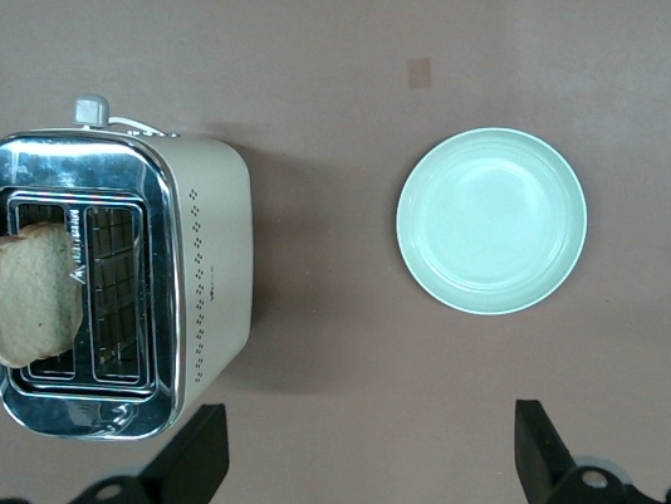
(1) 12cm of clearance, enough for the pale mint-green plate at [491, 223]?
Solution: No.
